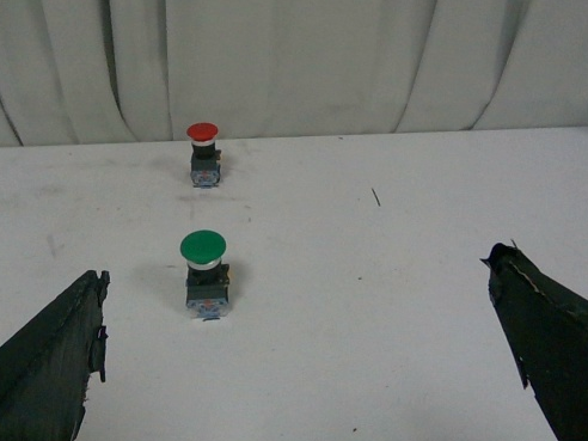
<question>For alignment with the green button, would you move the gripper left or right?</question>
<answer>Left</answer>
<question>What is the depth gap between the gripper fingertips and the green button, along the approach direction only? Report lengths in m.</question>
<answer>0.235 metres</answer>
